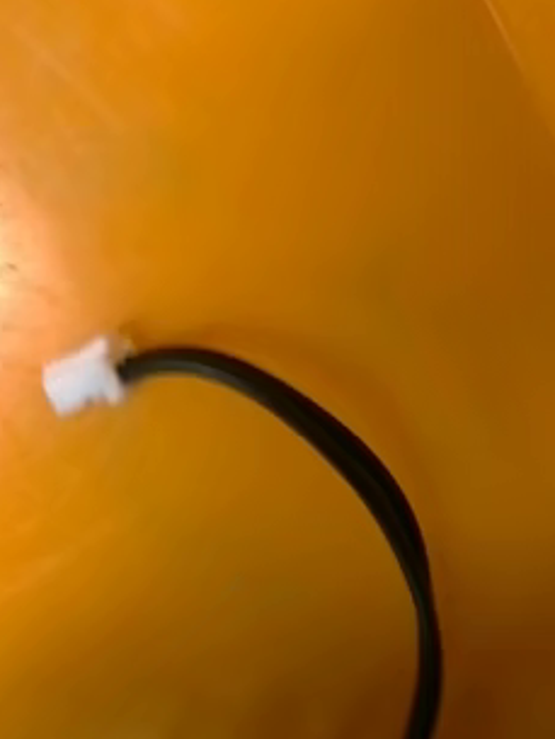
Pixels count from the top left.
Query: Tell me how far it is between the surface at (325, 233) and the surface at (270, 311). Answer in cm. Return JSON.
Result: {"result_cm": 0.9}
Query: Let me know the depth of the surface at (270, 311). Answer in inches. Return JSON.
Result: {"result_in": 3.6}
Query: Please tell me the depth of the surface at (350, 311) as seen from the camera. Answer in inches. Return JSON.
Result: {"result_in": 3.6}
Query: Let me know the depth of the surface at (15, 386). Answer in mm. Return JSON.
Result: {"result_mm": 91}
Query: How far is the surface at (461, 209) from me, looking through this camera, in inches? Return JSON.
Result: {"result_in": 3.6}
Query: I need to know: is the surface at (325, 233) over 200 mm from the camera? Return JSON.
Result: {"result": false}
